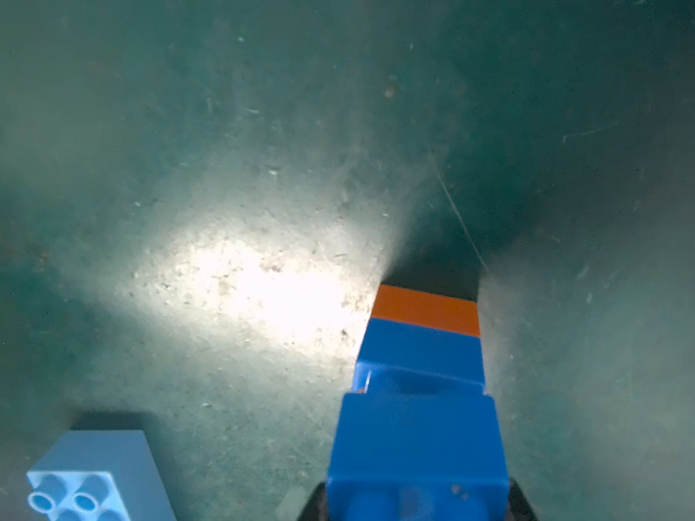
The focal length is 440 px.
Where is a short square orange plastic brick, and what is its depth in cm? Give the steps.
Position in the image: (426, 312)
Edge pixels: (375, 301), (478, 319)
Span in pixels = sqrt((478 - 375)^2 + (319 - 301)^2) = 105 px
Real span ≈ 3.2 cm
Depth = focal length * real span / span in pixels = 440 * 3.2 / 105 = 13.4 cm
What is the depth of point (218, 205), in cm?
13.9
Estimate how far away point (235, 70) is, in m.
0.125
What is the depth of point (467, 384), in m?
0.113
